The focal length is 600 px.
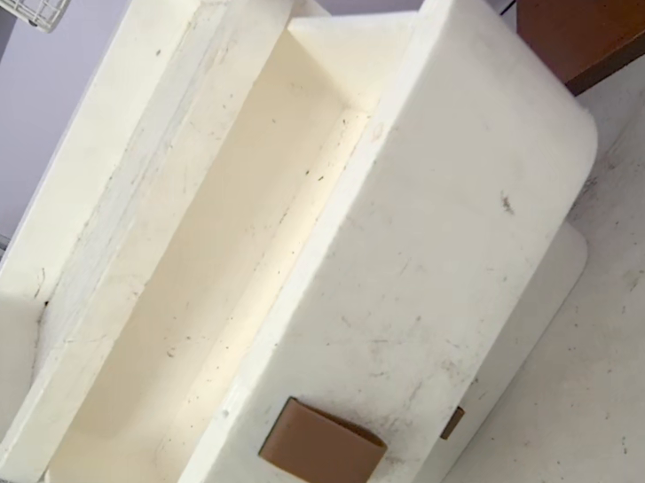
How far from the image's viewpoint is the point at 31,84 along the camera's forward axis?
658 millimetres

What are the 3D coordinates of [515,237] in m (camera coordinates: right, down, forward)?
(0.063, 0.000, 0.197)

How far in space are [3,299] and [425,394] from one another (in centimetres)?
35.0

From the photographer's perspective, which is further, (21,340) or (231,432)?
(21,340)

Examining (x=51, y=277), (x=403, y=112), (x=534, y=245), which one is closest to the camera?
(x=403, y=112)

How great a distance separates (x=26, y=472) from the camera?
0.943 feet

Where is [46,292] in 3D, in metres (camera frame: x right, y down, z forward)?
(-0.202, 0.037, 0.439)

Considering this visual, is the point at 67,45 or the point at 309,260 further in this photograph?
the point at 67,45

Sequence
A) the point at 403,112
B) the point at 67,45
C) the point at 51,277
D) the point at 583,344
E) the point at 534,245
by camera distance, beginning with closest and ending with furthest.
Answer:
the point at 403,112 → the point at 534,245 → the point at 583,344 → the point at 51,277 → the point at 67,45

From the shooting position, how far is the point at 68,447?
0.305 metres

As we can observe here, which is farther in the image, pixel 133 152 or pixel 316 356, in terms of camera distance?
pixel 133 152

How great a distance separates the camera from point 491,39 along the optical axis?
0.599 feet

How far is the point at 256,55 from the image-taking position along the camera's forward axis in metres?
0.269

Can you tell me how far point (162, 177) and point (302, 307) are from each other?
12.1 centimetres

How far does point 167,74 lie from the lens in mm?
412

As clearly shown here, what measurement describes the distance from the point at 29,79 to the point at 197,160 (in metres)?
0.474

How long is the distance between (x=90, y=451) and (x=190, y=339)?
3.05 inches

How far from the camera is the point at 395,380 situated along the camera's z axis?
192 millimetres

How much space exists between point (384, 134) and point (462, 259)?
0.152ft

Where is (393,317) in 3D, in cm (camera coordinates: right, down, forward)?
(2.2, 2.3, 18.6)

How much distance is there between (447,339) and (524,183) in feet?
0.173

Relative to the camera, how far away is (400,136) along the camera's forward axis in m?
0.173

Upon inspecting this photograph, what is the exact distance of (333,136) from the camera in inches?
12.36
